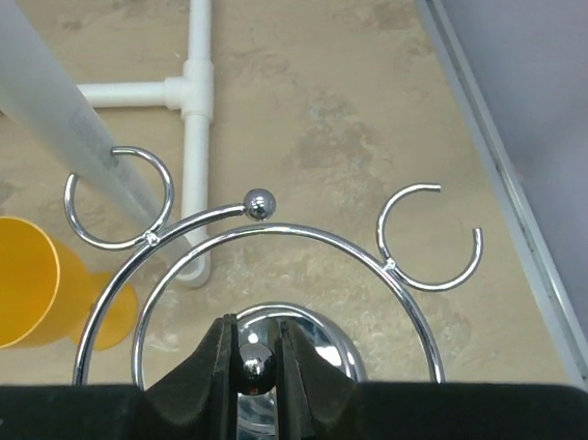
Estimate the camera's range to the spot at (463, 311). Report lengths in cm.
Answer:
It's 43.5 centimeters away.
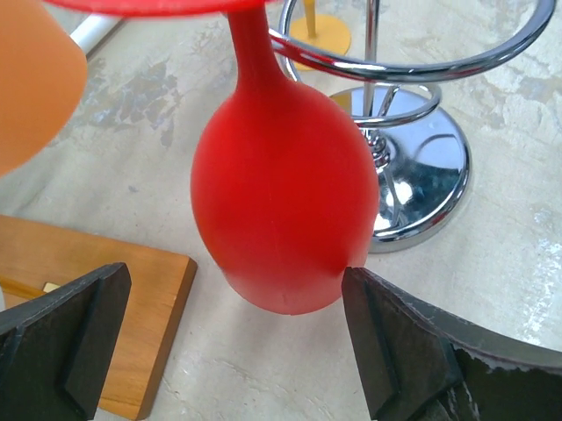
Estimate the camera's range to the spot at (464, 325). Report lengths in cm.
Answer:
It's 9.3 centimeters away.
